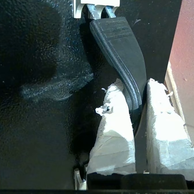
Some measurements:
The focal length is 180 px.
Operator: What's the camera depth reading for the surface at column 189, row 12?
A: 0.17 meters
B: 0.30 meters
C: 0.53 meters
Robot: B
Operator: Tell me the distance from the camera to the surface at column 174, row 160.
A: 0.07 meters
B: 0.13 meters
Robot: A
Operator: Which lies at a shorter distance from the camera: the surface at column 181, row 162 or the surface at column 182, row 49?
A: the surface at column 181, row 162
B: the surface at column 182, row 49
Robot: A
Operator: Compute the norm of the vector from the surface at column 189, row 12 to the surface at column 174, row 160.
A: 0.15 meters
B: 0.31 meters
Robot: B
